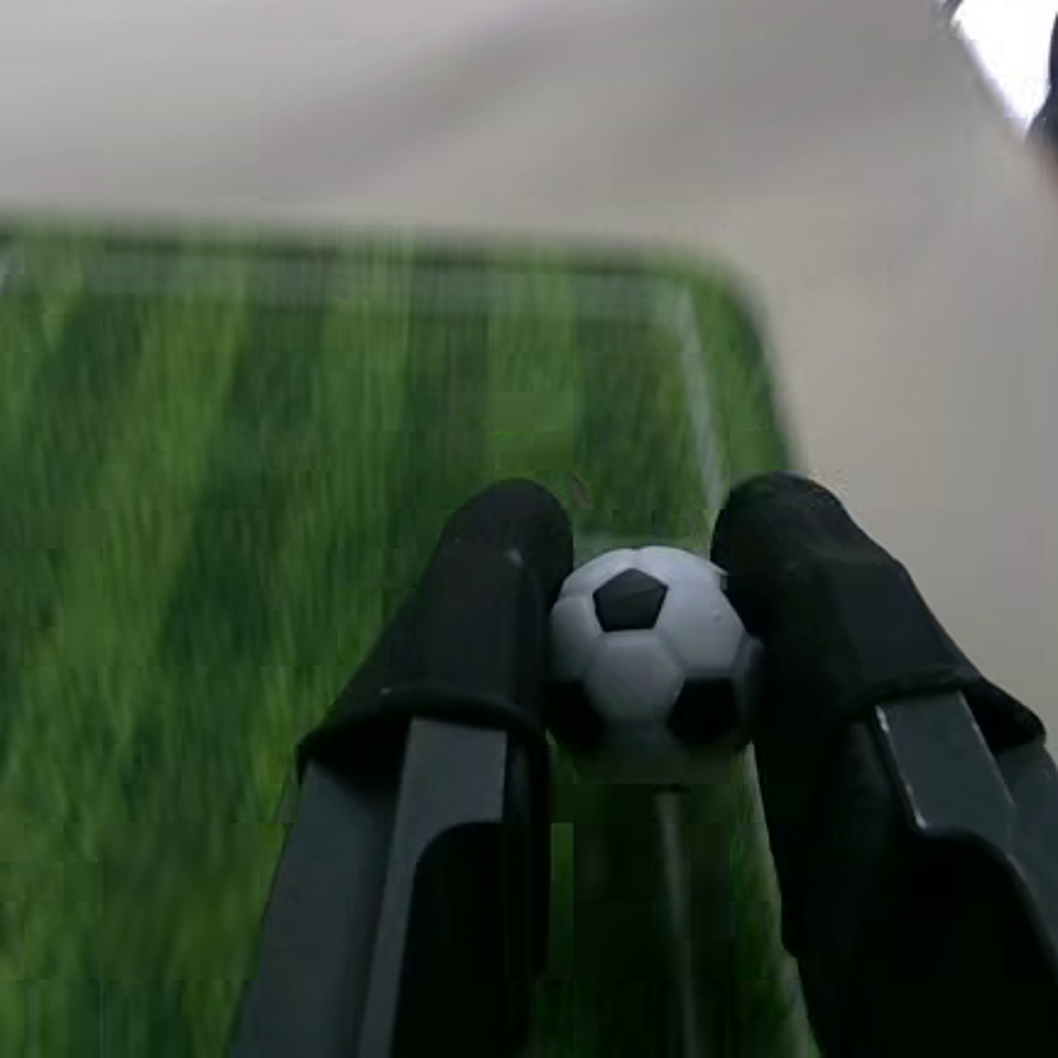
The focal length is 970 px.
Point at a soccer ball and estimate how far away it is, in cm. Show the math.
Location: (652, 647)
Edge pixels: (646, 782), (660, 547)
Size in the image = sqrt((660 - 646)^2 + (782 - 547)^2) = 235 px
True size ≈ 2.1 cm
Depth = focal length * true size / size in the image = 970 * 2.1 / 235 = 8.7 cm
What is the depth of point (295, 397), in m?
0.15
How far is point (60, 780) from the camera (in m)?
0.11
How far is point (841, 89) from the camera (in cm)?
22.4
